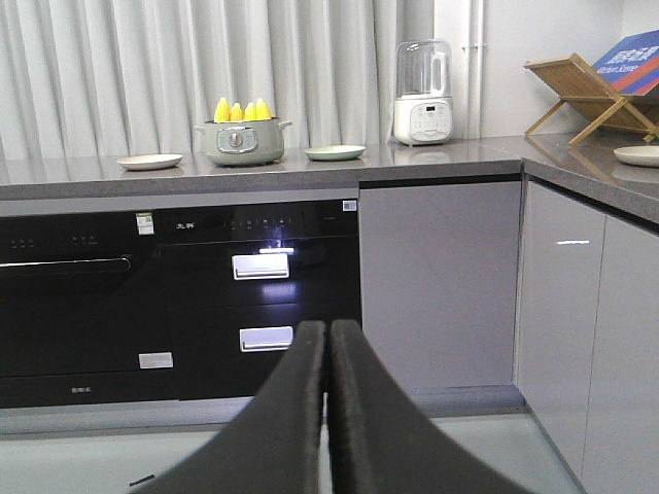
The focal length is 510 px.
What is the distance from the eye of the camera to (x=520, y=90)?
196.7 centimetres

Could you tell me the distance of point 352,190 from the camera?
56.62 inches

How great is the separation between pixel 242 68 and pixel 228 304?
0.94m

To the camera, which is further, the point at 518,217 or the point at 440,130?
the point at 440,130

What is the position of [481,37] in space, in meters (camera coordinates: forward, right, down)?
(1.900, 0.553, -0.715)

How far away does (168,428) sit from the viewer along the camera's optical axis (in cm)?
163.7

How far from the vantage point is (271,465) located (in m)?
0.06

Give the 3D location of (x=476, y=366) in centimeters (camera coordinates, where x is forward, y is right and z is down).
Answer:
(160.1, 45.1, 41.9)

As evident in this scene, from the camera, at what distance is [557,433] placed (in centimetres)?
131.1

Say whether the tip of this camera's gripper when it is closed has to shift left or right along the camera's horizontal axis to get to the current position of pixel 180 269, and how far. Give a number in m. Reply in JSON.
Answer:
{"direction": "left", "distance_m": 0.434}

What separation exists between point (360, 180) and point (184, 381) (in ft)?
2.72

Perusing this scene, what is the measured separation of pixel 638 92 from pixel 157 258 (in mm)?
1452

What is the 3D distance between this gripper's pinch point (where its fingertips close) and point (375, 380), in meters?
0.03

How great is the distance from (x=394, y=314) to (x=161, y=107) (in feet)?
3.94

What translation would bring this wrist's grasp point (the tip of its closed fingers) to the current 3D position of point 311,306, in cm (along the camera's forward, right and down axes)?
(141.7, -5.7, 19.3)

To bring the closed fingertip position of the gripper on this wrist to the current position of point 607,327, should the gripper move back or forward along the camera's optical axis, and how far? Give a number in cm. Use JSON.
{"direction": "forward", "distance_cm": 91.4}

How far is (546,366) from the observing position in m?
1.35

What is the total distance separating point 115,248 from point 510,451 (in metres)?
1.25

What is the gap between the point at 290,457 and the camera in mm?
66

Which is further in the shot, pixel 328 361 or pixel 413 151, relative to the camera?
pixel 413 151

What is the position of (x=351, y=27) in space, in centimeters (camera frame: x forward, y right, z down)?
(191.4, 7.8, -76.0)

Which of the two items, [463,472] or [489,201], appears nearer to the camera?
[463,472]

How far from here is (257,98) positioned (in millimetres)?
1957

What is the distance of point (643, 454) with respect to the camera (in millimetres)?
938

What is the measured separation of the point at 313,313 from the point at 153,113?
3.456ft

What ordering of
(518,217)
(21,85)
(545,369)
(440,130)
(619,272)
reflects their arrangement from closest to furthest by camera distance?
1. (619,272)
2. (545,369)
3. (518,217)
4. (440,130)
5. (21,85)

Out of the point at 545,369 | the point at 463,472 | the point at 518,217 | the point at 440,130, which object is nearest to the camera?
the point at 463,472
